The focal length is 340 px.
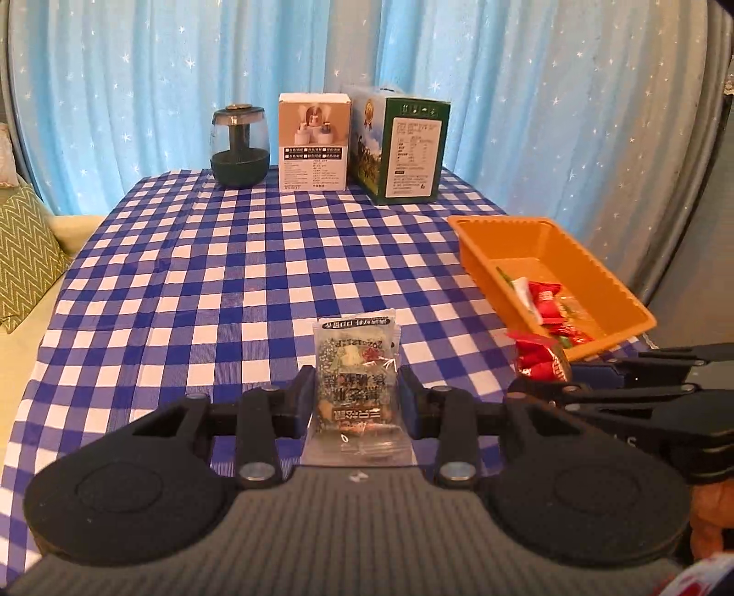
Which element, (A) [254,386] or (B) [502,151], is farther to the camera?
(B) [502,151]

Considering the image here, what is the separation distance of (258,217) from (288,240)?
9.7 centimetres

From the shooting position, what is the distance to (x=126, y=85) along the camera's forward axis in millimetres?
708

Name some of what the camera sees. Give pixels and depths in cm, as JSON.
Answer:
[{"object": "checked tablecloth", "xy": [230, 284], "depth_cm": 41.3}, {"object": "orange tray", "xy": [592, 271], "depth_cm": 41.9}]

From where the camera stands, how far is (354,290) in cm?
42.6

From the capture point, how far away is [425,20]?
0.639 m

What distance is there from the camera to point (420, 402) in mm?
101

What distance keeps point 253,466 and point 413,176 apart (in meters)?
0.602

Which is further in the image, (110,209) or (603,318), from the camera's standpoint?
(110,209)

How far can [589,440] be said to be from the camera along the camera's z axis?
0.061 meters

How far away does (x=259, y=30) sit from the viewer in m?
0.661

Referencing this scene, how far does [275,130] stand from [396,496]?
0.890 metres

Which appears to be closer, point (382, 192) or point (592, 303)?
point (592, 303)

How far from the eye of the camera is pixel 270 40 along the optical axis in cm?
68.7

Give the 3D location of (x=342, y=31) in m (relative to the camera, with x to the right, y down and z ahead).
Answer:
(-0.034, -0.592, 0.620)

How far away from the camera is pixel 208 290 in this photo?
1.311 ft

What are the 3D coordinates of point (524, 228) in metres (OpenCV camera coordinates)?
(0.267, -0.099, 0.498)

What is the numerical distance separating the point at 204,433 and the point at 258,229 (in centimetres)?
47.2
